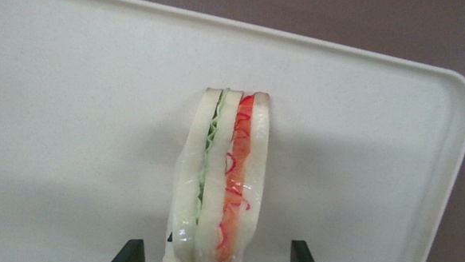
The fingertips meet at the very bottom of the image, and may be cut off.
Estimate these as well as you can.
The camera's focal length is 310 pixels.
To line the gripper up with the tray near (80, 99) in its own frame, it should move 10.2 centimeters left and 7.8 centimeters up.
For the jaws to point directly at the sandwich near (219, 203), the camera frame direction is up.
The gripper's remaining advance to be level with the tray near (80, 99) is 7.0 centimeters.
